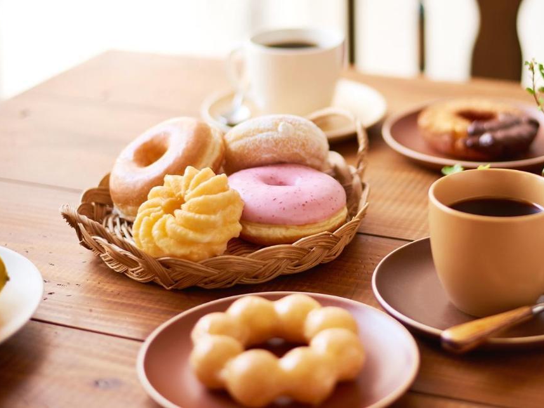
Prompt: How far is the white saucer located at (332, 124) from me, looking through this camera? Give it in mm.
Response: 1161 millimetres

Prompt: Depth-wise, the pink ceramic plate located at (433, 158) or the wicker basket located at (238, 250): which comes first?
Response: The wicker basket

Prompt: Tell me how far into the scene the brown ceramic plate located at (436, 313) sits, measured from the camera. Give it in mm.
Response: 815 millimetres

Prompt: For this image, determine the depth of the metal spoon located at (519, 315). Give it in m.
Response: 0.777 metres

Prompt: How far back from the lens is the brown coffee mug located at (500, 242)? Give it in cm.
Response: 77.7 centimetres

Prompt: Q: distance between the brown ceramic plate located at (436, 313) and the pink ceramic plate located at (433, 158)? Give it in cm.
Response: 26.5 centimetres

